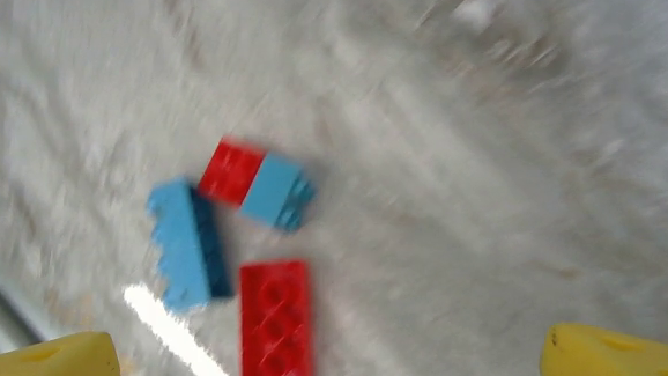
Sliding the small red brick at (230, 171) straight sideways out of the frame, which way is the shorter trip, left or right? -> left
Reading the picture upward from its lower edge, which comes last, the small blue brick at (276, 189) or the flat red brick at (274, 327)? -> the small blue brick
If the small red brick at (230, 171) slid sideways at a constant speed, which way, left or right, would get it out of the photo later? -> right
